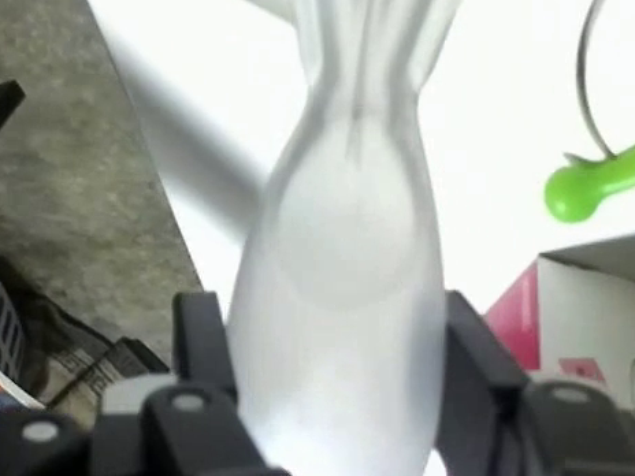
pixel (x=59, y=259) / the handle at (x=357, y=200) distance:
174.7 centimetres.
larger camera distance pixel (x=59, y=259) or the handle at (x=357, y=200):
Pixel (x=59, y=259).
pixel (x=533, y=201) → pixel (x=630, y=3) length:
8.6 centimetres.
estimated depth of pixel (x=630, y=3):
27.4 centimetres.
